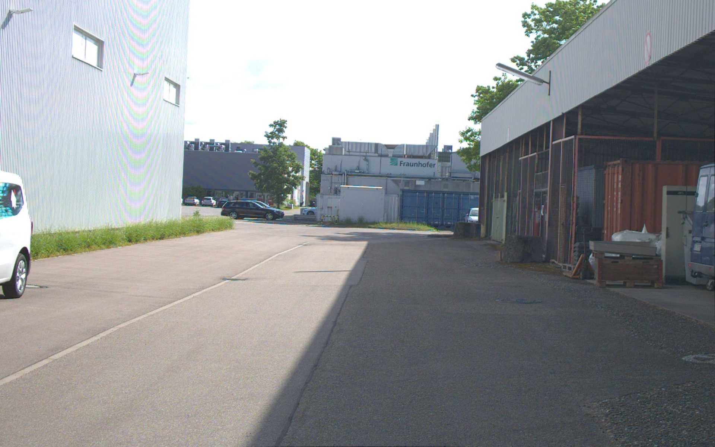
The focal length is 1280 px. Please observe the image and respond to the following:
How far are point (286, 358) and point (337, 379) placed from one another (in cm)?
151

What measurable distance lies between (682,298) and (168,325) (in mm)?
9582

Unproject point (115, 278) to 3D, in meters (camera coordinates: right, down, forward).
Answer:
(-4.47, 1.10, 23.80)

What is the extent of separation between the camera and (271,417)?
905 centimetres

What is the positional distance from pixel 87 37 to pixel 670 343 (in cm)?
2961

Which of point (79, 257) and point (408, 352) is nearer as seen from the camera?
point (408, 352)

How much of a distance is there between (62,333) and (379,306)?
575cm

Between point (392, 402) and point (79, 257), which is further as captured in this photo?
point (79, 257)

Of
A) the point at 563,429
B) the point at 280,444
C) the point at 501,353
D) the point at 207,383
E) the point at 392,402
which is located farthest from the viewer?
the point at 501,353

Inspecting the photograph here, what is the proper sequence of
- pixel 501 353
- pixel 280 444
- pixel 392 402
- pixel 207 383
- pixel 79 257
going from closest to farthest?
pixel 280 444, pixel 392 402, pixel 207 383, pixel 501 353, pixel 79 257

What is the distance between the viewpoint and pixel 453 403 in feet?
32.9

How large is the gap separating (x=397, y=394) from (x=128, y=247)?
25.6 meters

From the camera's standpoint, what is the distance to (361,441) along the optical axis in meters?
8.25

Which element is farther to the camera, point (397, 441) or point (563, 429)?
point (563, 429)

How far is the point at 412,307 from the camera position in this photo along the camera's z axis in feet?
61.5

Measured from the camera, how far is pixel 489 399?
10.2 m

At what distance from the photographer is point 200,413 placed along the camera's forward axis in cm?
923

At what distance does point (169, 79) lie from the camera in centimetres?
5430

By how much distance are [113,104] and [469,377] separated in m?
34.3

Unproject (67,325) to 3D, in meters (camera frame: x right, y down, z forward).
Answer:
(-3.40, 1.25, 15.06)

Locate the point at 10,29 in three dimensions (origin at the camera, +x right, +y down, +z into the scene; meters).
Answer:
(-8.71, -4.75, 32.22)

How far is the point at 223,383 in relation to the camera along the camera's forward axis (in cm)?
1079

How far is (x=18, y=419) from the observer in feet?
29.5
